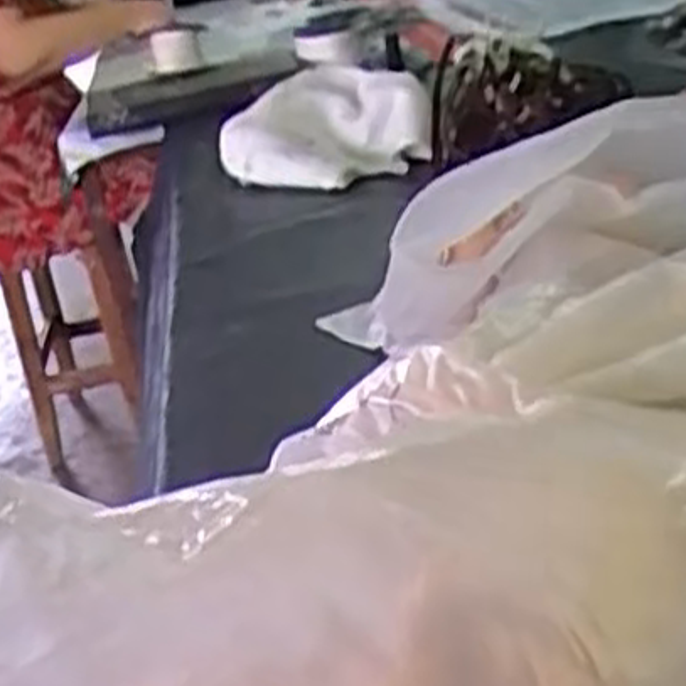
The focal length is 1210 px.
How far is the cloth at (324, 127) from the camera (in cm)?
117.7
